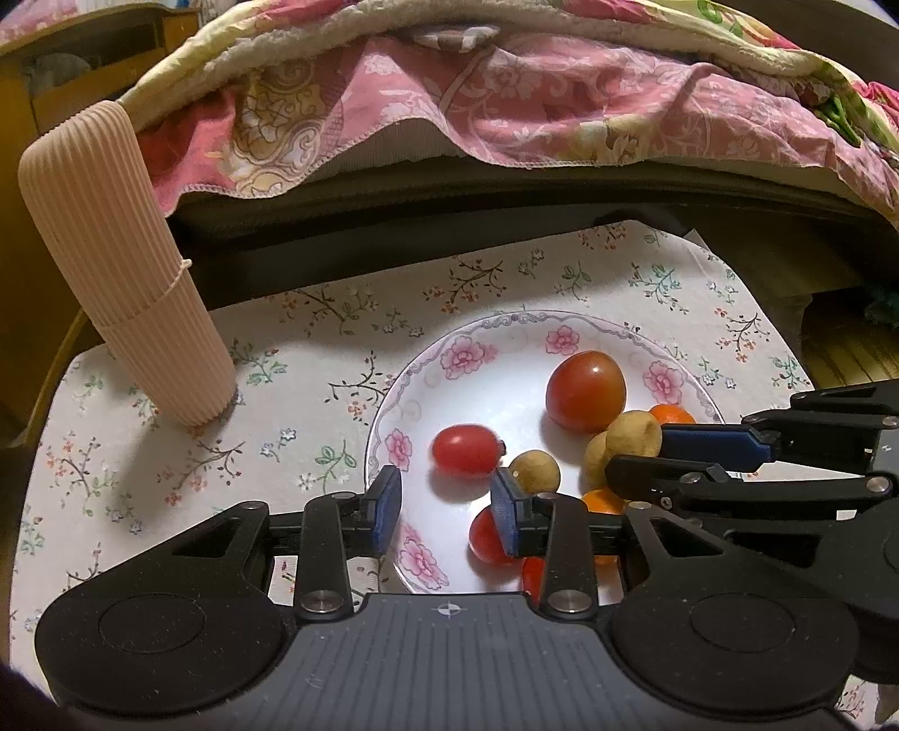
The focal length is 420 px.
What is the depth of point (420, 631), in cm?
5.3
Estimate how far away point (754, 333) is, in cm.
25.6
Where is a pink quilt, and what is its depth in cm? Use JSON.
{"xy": [529, 100], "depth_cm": 22.5}
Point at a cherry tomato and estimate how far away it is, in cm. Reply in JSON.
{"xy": [585, 392], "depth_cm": 18.7}
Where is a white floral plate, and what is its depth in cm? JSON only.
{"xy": [488, 374], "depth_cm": 22.7}
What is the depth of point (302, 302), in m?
0.274
